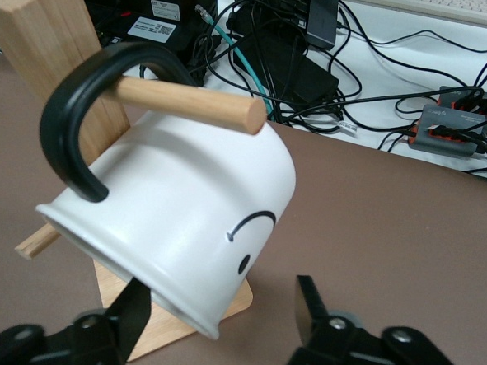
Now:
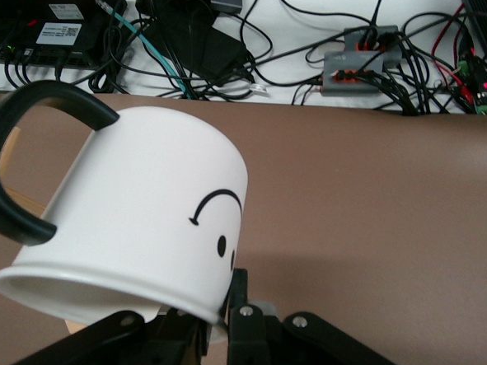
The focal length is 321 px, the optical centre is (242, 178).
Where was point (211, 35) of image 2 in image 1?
[304, 64]
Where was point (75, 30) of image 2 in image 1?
[169, 29]
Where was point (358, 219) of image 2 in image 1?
[450, 287]
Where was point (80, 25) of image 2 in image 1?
[174, 26]
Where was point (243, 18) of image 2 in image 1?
[332, 55]
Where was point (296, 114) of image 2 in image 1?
[382, 160]
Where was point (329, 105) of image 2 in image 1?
[416, 158]
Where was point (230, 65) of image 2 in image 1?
[321, 97]
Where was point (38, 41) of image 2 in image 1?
[129, 32]
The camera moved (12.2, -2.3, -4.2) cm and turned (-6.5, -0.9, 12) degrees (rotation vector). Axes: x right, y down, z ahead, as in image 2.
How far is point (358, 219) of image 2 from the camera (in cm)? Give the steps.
In image 1: (450, 287)
Lens distortion: small
Without the rotation = (450, 287) rotated by (6.5, 0.9, -12) degrees = (466, 204)
Shift in x = 466 − 358 = 108 px
Pixels from centre = 466 − 242 = 224 px
Depth = (focal length × move right − pixels from centre × move ahead) / shift = (321 × 12.2 − 224 × (-4.2)) / 108 = (3916.2 − (-940.8)) / 108 = 4857 / 108 = 45.0 cm
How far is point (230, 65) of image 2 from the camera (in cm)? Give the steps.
In image 1: (321, 97)
Lens distortion: small
Without the rotation = (321, 97) rotated by (6.5, 0.9, -12) degrees = (306, 41)
Shift in x = 306 − 230 = 76 px
Pixels from centre = 306 − 242 = 64 px
Depth = (focal length × move right − pixels from centre × move ahead) / shift = (321 × 12.2 − 64 × (-4.2)) / 76 = (3916.2 − (-268.8)) / 76 = 4185 / 76 = 55.1 cm
